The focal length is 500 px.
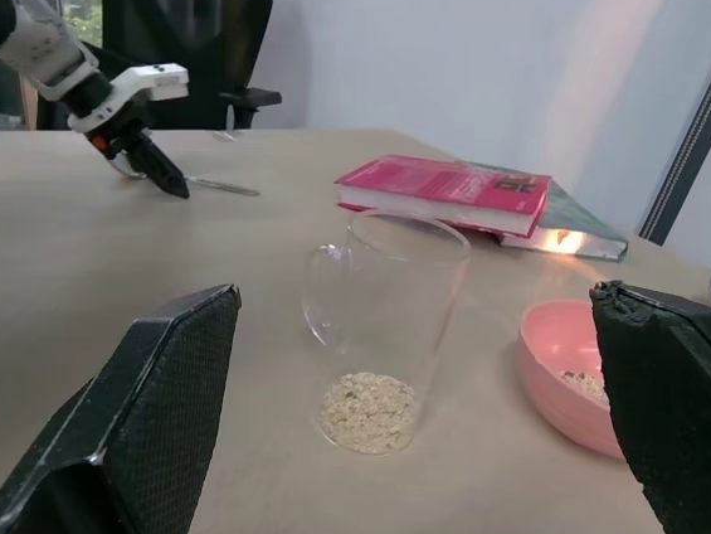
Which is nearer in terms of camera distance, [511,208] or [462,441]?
[462,441]

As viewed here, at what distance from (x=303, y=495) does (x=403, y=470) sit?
0.06 metres

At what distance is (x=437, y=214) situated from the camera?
0.56 m

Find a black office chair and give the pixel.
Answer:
(178, 38)

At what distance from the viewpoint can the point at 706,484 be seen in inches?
2.48

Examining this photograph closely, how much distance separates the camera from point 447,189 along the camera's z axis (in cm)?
57.7

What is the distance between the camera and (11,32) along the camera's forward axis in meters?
0.40

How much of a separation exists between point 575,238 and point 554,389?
0.34 meters

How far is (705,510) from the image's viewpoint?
0.06 metres

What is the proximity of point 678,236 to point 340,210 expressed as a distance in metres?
0.62

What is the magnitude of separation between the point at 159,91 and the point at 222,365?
483 millimetres

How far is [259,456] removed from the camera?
263 millimetres

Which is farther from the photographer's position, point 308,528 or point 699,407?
point 308,528

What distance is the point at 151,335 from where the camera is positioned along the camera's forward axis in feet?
0.24

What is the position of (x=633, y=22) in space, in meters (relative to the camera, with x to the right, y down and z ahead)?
(0.488, -0.430, 0.839)

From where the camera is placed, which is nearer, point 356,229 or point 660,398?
point 660,398

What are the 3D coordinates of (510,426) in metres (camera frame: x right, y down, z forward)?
(0.098, 0.101, 0.310)

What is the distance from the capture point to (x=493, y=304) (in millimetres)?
455
